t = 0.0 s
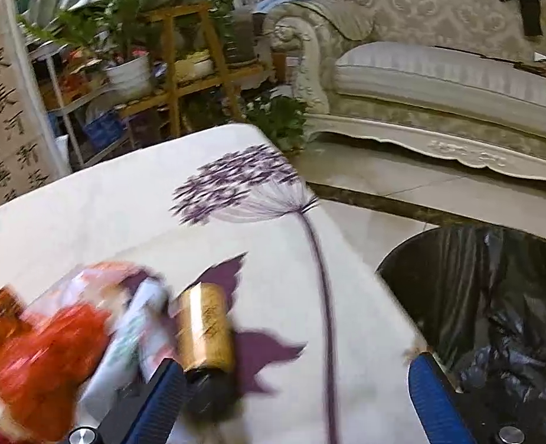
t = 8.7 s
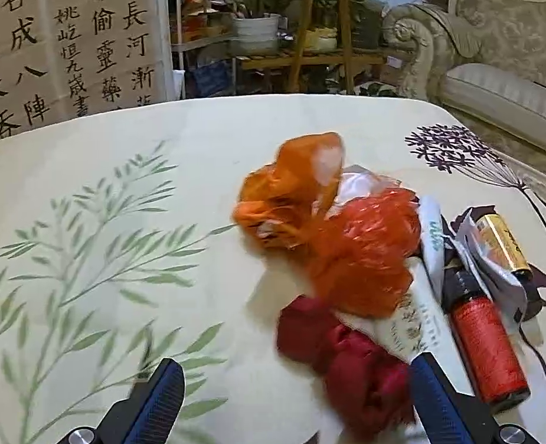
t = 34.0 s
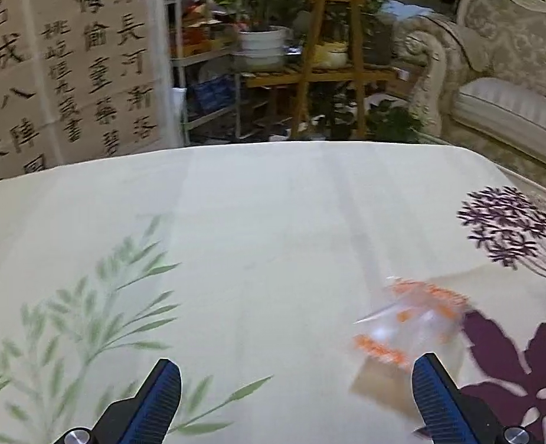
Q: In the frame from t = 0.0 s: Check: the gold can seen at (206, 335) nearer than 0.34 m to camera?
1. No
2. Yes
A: 2. Yes
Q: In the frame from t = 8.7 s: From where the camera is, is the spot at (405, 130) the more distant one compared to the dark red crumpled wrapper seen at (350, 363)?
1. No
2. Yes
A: 2. Yes
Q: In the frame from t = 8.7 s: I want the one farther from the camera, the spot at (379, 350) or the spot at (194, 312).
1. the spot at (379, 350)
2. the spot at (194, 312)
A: 2. the spot at (194, 312)
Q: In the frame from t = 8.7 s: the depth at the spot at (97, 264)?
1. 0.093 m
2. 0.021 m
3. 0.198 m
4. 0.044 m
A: 3. 0.198 m
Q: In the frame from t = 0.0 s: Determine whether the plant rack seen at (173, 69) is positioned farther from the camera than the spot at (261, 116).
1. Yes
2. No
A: 2. No
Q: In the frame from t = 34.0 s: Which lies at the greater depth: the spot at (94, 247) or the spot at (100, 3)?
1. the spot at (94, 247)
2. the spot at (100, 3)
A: 2. the spot at (100, 3)
